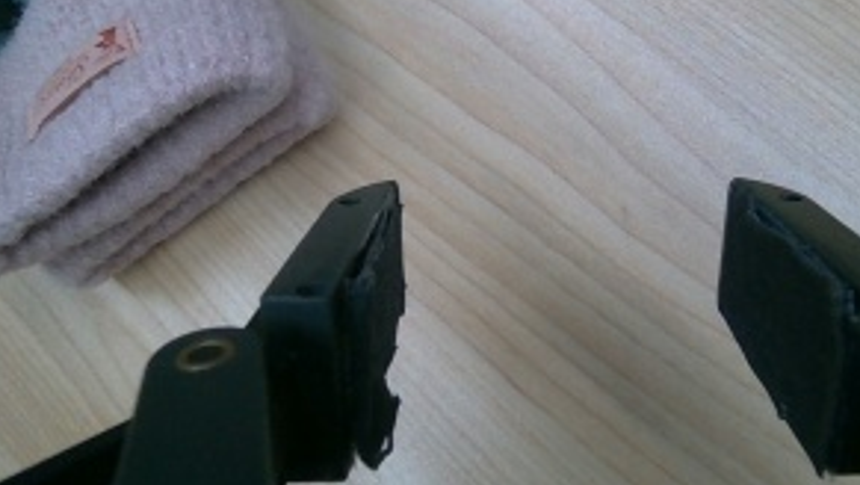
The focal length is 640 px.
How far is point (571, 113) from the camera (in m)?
0.161
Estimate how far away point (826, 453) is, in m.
0.073
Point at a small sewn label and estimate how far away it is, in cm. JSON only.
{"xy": [113, 45], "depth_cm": 12.8}
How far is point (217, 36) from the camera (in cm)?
13.1
